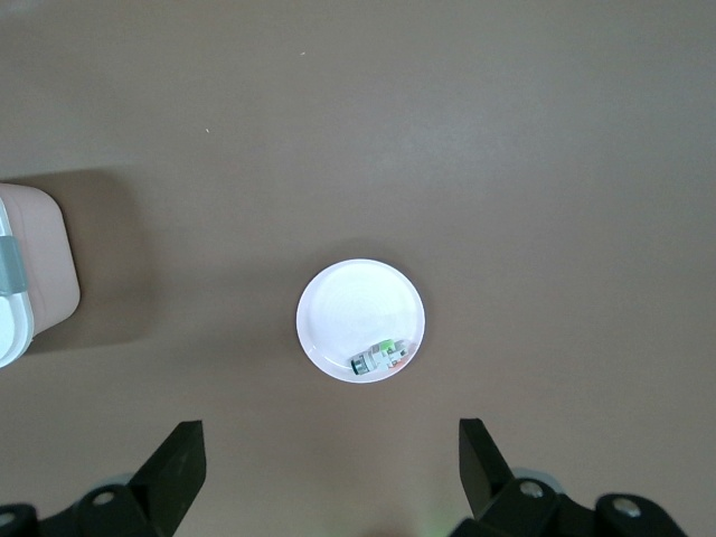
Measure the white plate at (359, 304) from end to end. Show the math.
Physical size ≈ 18.4 cm
Endpoints: (297, 321), (424, 321)
Apparent size = 424 − 297 = 127 px
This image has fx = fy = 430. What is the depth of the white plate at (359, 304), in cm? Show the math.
Distance = focal length × physical size / apparent size = 430 × 18.4 / 127 = 62.3 cm
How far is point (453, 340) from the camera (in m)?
0.641
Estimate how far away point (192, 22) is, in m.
0.572
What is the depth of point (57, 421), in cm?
67.5
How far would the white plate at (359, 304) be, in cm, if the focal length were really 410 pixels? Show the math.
Distance = focal length × physical size / apparent size = 410 × 18.4 / 127 = 59.4 cm
